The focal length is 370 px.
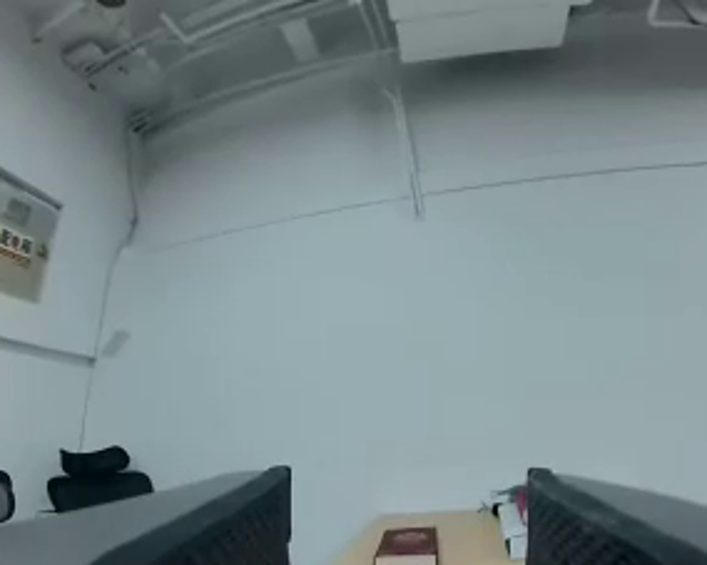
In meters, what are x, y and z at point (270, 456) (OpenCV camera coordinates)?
(-0.364, 0.731, 1.509)

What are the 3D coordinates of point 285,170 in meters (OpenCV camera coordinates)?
(-0.370, -0.594, 1.970)

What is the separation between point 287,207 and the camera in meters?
1.882

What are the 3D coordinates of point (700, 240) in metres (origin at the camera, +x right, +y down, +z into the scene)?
(1.522, -0.199, 1.252)

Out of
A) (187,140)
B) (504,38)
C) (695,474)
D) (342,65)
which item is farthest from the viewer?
(187,140)

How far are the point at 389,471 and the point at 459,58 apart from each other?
2.154 meters

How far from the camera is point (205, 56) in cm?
203.4

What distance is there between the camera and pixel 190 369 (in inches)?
68.97

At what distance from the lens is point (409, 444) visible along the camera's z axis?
54.02 inches

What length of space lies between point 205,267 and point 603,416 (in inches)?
76.45

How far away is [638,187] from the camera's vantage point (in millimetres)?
1410

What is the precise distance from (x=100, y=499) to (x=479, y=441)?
1.617 meters

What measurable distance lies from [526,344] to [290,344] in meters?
0.994

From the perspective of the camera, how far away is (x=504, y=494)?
47.14 inches

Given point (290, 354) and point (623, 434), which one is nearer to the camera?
point (623, 434)

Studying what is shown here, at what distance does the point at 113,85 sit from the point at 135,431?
6.340 feet

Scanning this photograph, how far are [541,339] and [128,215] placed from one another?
7.625 ft

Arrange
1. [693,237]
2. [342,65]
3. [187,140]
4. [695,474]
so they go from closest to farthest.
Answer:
[695,474]
[693,237]
[342,65]
[187,140]

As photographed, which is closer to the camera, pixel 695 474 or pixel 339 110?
pixel 695 474

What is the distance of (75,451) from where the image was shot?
5.159 ft

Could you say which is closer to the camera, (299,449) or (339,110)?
(299,449)

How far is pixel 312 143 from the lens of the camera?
1.981 m

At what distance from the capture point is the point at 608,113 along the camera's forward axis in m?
1.566
